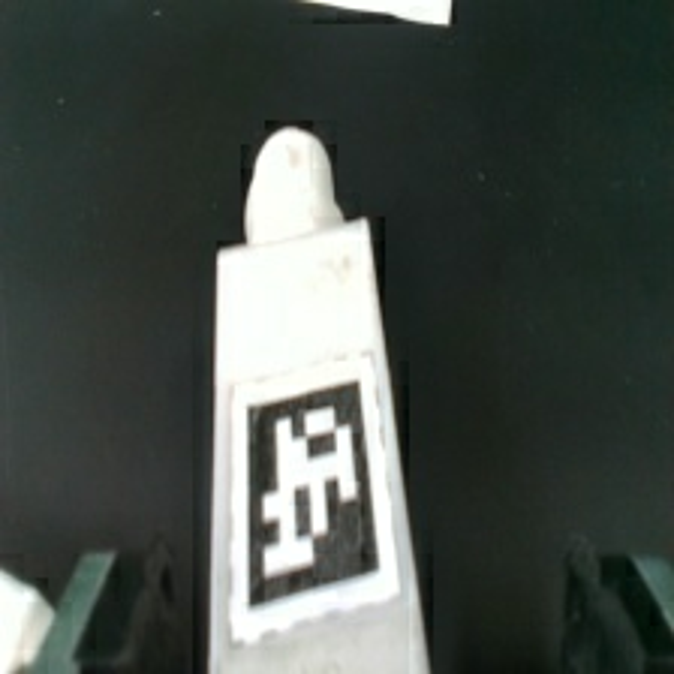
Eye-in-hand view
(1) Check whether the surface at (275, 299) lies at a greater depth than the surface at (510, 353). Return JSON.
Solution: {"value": false}
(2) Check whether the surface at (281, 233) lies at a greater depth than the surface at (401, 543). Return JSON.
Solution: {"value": true}
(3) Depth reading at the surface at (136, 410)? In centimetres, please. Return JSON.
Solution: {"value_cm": 11.6}
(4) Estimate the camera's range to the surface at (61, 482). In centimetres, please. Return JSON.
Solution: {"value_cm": 11.0}
